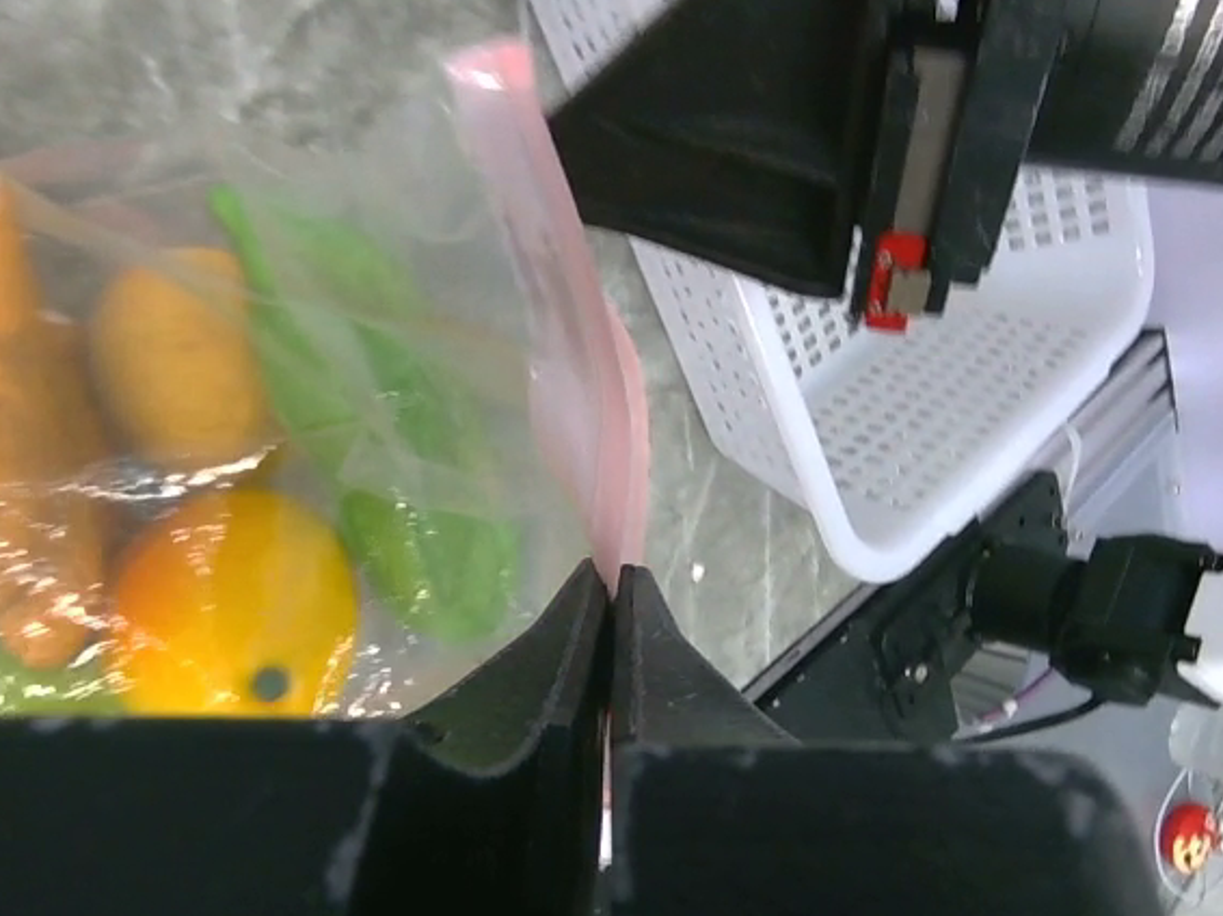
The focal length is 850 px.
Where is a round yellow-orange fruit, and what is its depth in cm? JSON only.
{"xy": [176, 374], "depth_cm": 24.8}
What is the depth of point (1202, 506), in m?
0.72
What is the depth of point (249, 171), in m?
0.27
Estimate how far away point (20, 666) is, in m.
0.23
